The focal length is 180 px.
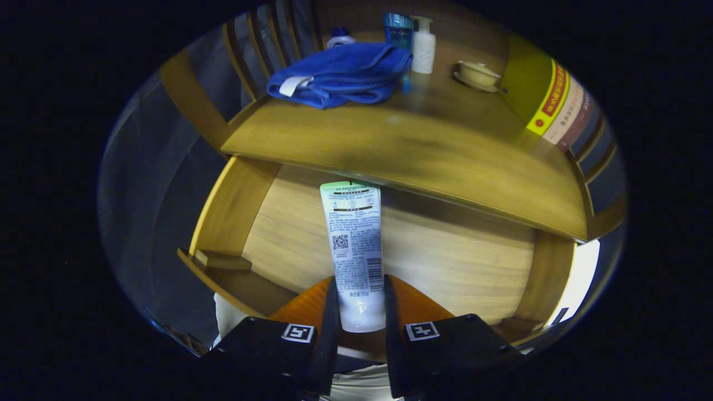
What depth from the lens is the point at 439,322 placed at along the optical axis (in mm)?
66

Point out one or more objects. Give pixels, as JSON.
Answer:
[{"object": "yellow box", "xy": [549, 100]}, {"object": "blue bottle", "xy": [399, 28]}, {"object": "saucer", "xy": [478, 87]}, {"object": "open drawer", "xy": [445, 262]}, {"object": "folded blue towel", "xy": [343, 75]}, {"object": "white pump bottle", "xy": [424, 47]}]
